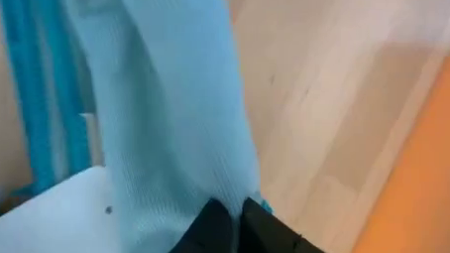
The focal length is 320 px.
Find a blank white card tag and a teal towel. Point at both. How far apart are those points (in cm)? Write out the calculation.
Blank white card tag: at (53, 238), depth ≈ 10.6 cm
Teal towel: at (152, 22), depth ≈ 10.1 cm
Difference across the image ≈ 7.7 cm
Depth difference = 10.6 - 10.1 = 0.5 cm
Total distance = sqrt(difference across the image^2 + depth difference^2) = sqrt(7.7^2 + 0.5^2) = 7.7 cm
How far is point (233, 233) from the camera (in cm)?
8.6
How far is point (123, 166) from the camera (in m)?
0.106
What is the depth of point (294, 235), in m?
0.076
